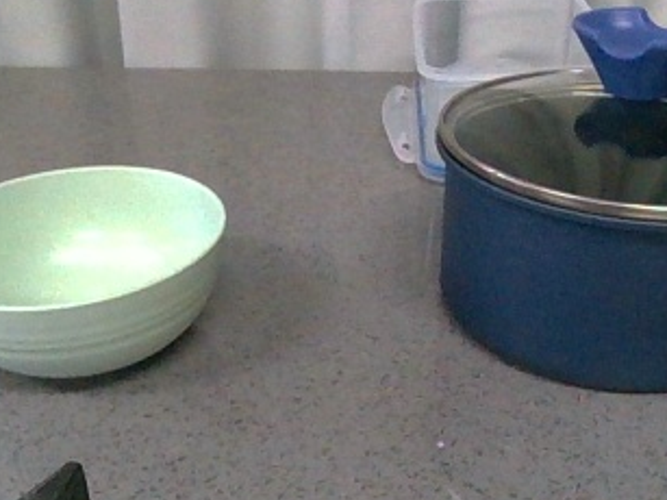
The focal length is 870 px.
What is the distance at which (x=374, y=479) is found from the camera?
0.313 meters

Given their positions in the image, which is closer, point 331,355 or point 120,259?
point 331,355

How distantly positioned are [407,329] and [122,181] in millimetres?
157

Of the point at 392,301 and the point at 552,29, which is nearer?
the point at 392,301

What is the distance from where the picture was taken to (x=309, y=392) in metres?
0.361

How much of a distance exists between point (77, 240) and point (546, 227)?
0.231m

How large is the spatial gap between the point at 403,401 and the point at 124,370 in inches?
4.81

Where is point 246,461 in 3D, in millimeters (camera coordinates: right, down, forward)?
(-33, 80, 323)

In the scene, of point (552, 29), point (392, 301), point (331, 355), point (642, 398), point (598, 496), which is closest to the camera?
point (598, 496)

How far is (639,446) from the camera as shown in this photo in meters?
0.325

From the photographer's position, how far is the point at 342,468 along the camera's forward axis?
1.047 ft

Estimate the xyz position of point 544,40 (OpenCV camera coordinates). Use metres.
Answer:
(0.178, -0.177, 0.735)

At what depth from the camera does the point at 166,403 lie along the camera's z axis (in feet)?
1.171

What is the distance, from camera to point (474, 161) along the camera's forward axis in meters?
0.350

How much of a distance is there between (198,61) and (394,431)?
1.724 feet

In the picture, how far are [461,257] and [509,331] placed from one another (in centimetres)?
4.0

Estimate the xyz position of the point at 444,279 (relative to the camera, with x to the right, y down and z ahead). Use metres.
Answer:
(0.053, 0.014, 0.413)

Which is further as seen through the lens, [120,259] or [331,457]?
[120,259]

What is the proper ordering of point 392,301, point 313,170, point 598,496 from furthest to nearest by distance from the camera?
point 313,170
point 392,301
point 598,496

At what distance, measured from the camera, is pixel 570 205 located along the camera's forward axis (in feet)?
1.046

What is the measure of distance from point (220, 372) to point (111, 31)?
0.519m

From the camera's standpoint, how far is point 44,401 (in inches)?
14.14

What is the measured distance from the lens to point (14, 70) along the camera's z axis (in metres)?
0.798
